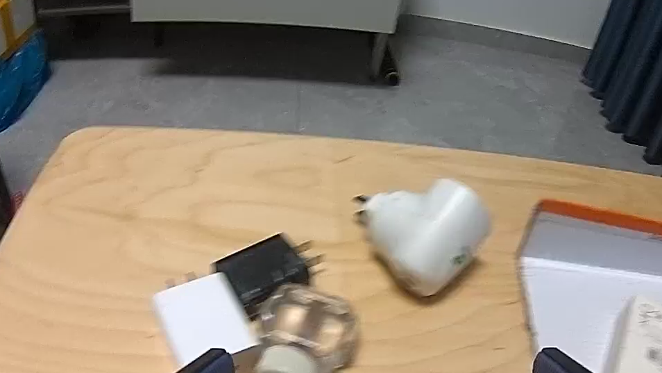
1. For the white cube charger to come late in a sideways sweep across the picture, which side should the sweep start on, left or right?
Right.
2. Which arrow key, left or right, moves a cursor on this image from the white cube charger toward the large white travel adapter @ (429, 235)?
Right.
